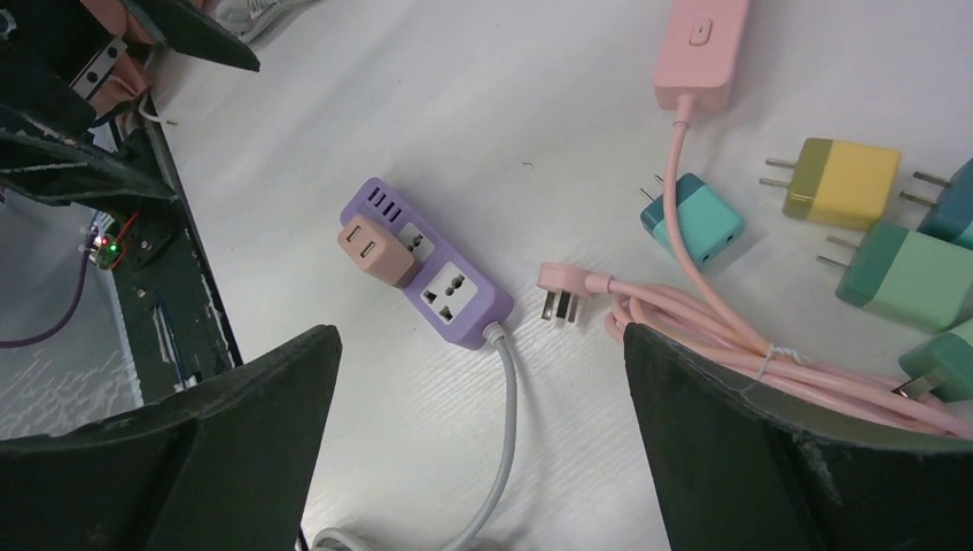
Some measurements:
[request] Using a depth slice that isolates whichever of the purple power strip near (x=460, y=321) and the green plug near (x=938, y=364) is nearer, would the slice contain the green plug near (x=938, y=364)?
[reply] yes
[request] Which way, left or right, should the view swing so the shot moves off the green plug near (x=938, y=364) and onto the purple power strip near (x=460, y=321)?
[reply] left
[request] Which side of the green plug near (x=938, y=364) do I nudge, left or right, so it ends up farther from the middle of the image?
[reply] left
